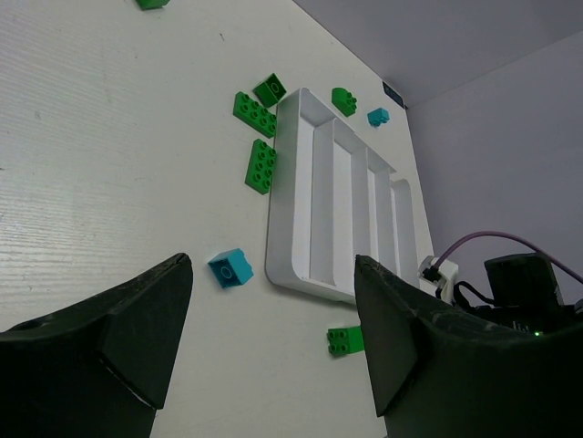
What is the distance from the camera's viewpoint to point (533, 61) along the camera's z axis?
0.784 meters

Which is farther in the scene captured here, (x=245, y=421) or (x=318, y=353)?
(x=318, y=353)

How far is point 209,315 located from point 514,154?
769 millimetres

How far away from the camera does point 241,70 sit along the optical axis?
465 millimetres

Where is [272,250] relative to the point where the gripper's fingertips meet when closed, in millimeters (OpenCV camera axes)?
(-8, 15, 263)

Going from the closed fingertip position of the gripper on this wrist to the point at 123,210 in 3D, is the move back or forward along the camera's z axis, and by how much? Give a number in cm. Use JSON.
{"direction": "forward", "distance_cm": 15.6}

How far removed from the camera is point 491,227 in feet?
2.616

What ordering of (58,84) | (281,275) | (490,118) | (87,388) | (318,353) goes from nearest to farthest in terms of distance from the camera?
(87,388), (58,84), (281,275), (318,353), (490,118)

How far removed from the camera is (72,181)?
28.1cm

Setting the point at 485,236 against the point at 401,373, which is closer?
the point at 401,373

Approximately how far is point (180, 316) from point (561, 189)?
0.846 meters

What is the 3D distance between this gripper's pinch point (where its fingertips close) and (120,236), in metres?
0.199

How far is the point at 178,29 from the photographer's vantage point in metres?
0.398

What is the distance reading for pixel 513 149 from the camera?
78.8 cm

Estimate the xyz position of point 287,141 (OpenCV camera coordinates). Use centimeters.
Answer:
(0.3, -10.3, 45.8)

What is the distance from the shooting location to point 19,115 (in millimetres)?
263

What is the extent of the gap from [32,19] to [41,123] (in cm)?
9.0

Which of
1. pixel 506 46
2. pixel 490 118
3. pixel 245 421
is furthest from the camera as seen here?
pixel 490 118

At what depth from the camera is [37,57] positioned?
282mm

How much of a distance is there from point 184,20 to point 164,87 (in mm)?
102

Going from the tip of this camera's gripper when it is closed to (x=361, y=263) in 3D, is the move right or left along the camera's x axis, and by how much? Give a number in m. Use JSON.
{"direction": "right", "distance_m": 0.035}

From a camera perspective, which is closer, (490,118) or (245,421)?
(245,421)

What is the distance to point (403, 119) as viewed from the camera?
0.878m

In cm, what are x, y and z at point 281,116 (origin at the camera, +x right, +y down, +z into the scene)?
(-0.4, -14.3, 48.4)

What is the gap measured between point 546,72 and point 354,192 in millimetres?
556

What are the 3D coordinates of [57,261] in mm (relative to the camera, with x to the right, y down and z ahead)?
(-167, 29, 260)

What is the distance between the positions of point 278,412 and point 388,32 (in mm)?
695
